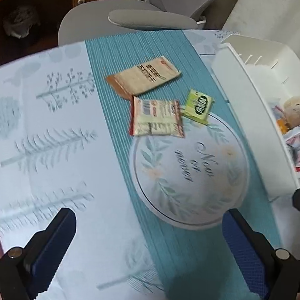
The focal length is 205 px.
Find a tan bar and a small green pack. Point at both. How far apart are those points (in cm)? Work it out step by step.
Tan bar: at (145, 79), depth ≈ 33.0 cm
Small green pack: at (200, 105), depth ≈ 32.8 cm
Difference across the image ≈ 10.2 cm
Depth difference = 33.0 − 32.8 = 0.2 cm
Distance = √(difference across the image² + depth difference²) = √(10.2² + 0.2²) = 10.2 cm
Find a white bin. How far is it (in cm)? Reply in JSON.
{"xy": [248, 104], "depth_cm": 30.9}
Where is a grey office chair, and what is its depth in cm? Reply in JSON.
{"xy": [148, 14], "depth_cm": 39.2}
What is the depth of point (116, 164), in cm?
29.0
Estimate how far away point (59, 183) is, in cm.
26.6
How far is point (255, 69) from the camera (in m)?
0.421
